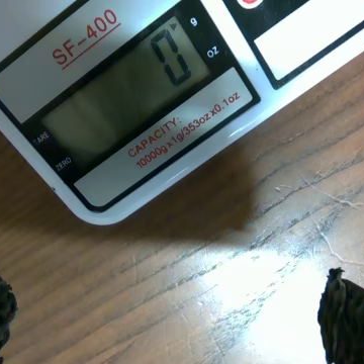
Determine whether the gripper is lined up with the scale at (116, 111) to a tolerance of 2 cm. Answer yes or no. No.
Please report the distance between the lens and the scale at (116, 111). 10.4 cm from the camera.
